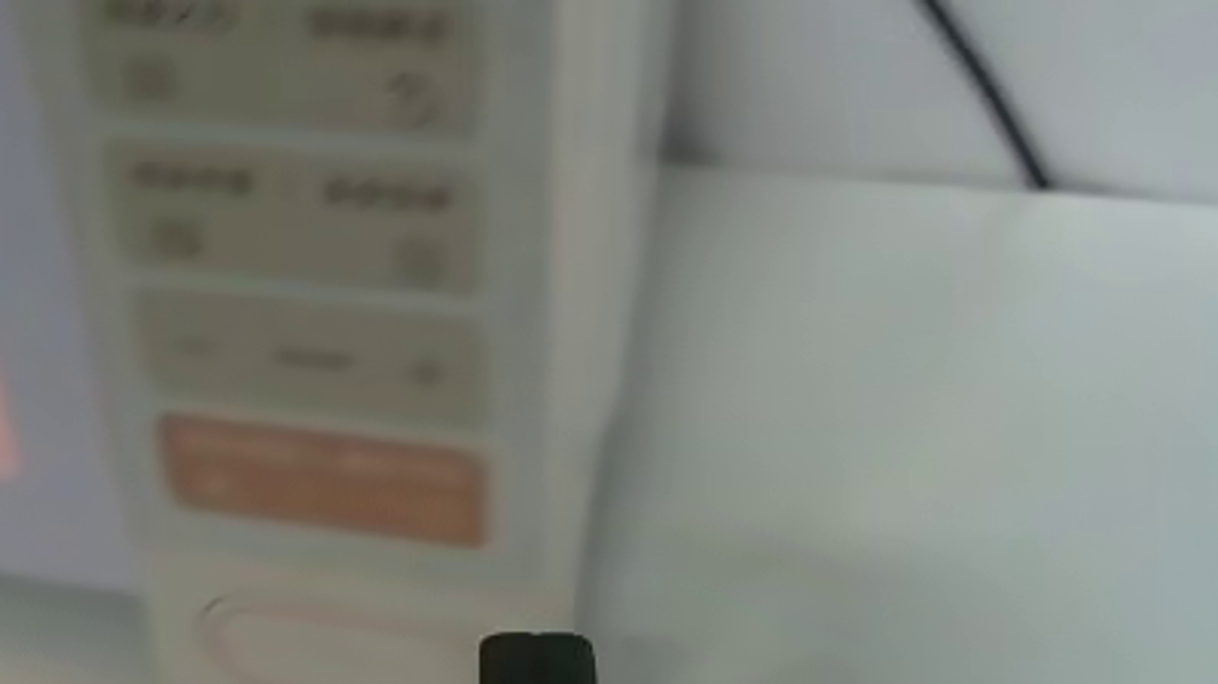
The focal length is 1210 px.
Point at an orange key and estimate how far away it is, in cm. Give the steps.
Position in the image: (328, 477)
Endpoints: (161, 456), (488, 501)
Span in pixels = sqrt((488 - 161)**2 + (501 - 456)**2) = 330 px
True span ~ 5.9 cm
Distance from the camera = focal length * true span / span in pixels = 1210 * 5.9 / 330 = 21.6 cm
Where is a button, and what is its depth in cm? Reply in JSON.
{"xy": [340, 645], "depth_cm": 23.1}
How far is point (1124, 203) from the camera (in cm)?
46.8
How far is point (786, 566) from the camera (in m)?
0.31
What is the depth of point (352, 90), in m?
0.17
